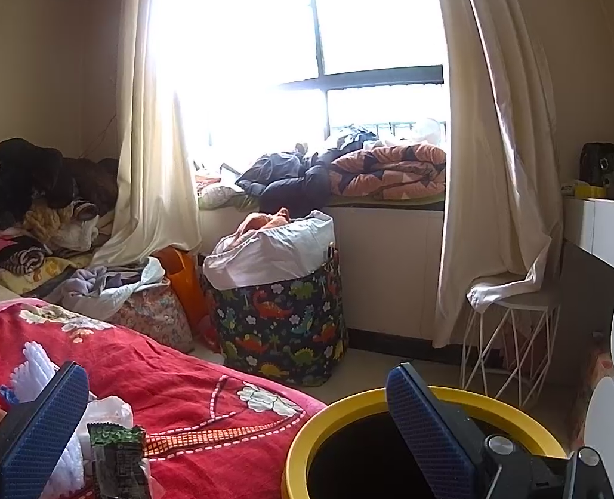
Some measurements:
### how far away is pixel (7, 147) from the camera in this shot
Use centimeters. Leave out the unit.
141.8

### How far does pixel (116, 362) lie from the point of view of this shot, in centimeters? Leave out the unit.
44.0

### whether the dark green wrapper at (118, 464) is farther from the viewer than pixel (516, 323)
No.

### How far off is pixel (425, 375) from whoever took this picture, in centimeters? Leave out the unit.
138.7

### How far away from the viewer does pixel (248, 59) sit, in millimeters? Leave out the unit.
2465

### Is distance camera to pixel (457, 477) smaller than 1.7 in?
No.

